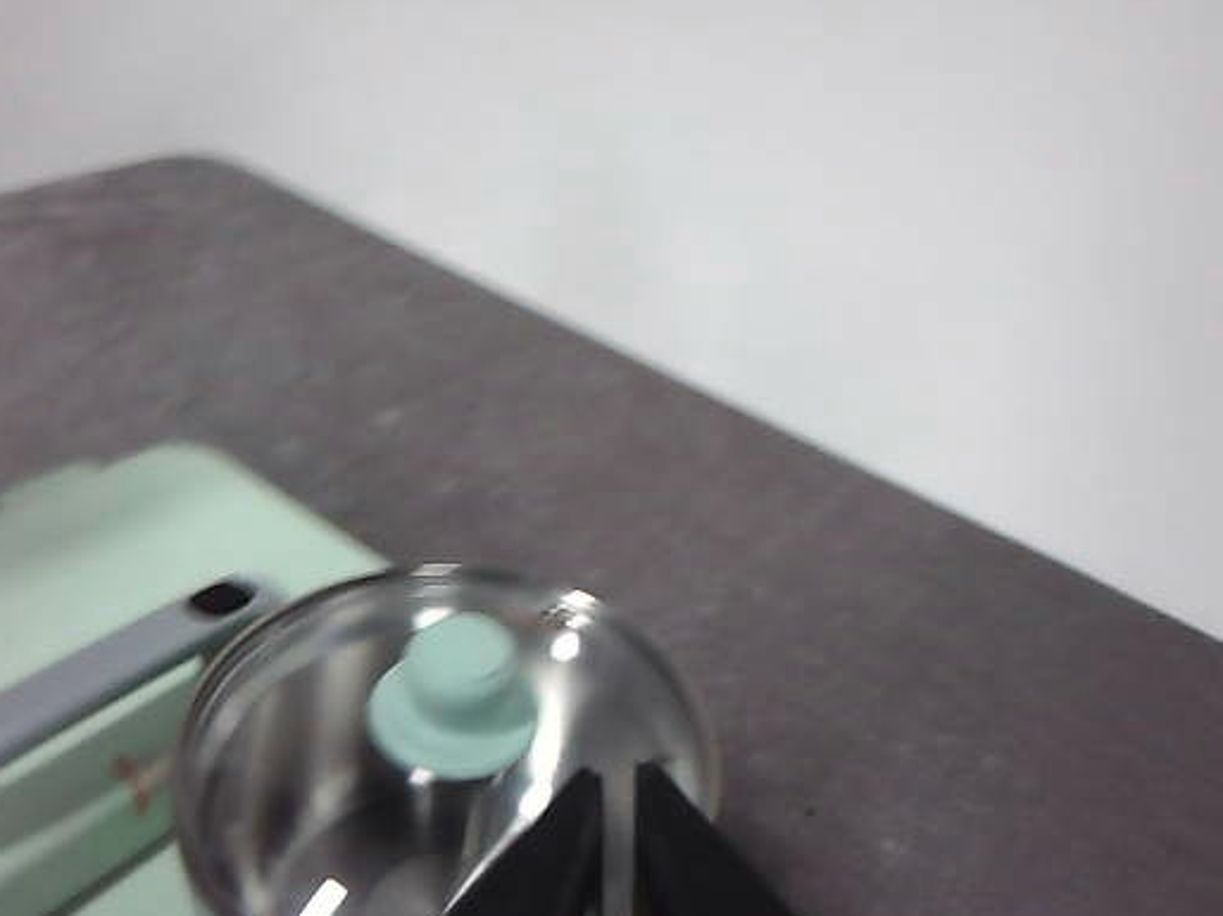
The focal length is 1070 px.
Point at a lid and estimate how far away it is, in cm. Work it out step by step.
Location: (381, 733)
Edge pixels: (175, 797), (713, 746)
Size in pixels = √((713 − 175)² + (797 − 746)²) = 540 px
Real size ≈ 15.7 cm
Distance = focal length × real size / size in pixels = 1070 × 15.7 / 540 = 31.1 cm
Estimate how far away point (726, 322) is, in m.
0.775
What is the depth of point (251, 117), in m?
0.953
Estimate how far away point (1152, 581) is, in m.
0.670
